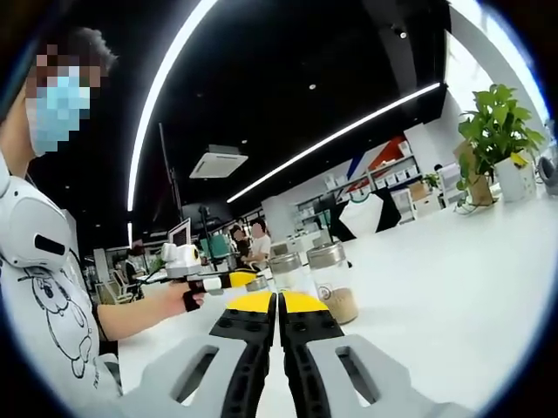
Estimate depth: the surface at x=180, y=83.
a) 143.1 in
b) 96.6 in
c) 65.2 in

c)

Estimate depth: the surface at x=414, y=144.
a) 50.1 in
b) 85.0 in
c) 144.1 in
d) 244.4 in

c)

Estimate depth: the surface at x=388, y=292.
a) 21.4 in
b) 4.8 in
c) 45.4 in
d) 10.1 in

d)

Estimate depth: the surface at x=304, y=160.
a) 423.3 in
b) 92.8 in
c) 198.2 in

c)

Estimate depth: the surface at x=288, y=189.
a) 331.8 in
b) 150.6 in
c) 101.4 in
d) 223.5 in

d)

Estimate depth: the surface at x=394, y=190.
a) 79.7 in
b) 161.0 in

b)

